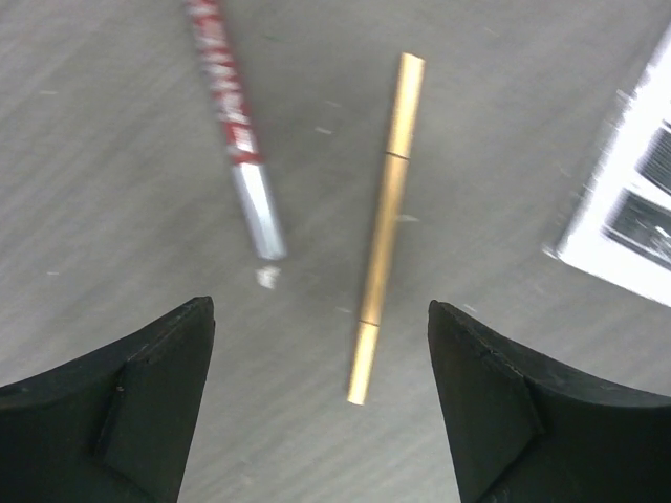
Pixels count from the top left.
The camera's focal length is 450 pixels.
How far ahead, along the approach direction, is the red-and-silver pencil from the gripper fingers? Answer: About 91 millimeters, forward only.
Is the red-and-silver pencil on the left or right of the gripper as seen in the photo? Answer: Going by the photo, left.
